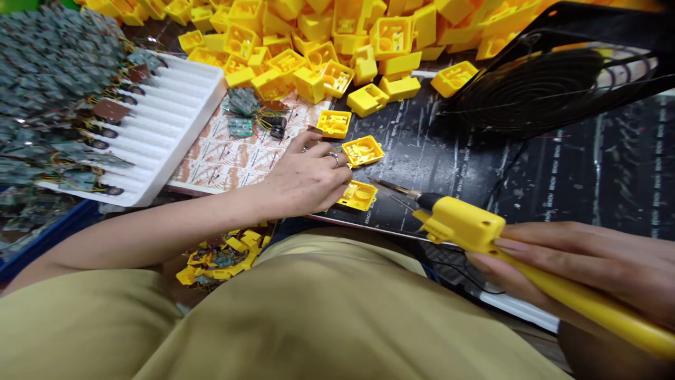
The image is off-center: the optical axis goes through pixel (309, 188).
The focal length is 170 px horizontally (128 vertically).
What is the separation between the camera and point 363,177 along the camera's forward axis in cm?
24.3

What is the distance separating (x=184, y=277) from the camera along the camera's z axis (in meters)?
0.472

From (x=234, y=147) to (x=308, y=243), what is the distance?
0.814 feet

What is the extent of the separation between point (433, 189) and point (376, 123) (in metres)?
0.149

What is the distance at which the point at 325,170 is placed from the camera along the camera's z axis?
154 mm

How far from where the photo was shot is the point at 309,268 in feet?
0.607

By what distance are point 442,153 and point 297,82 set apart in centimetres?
25.0

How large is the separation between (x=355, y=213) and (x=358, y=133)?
158 mm

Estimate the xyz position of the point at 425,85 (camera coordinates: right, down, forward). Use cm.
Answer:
(17.9, -21.0, 25.9)

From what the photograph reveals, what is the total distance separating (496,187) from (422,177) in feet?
0.303

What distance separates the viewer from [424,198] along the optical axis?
136 mm

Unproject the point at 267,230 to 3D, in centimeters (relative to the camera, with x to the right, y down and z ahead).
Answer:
(-12.4, 16.3, 49.6)

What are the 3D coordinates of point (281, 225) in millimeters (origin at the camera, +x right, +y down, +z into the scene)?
(-73, 129, 450)

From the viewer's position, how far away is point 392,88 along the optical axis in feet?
0.792

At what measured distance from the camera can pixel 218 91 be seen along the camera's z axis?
0.276 metres

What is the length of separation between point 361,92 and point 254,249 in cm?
49.7

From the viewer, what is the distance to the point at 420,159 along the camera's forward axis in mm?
236

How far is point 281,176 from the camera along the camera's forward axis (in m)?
0.162
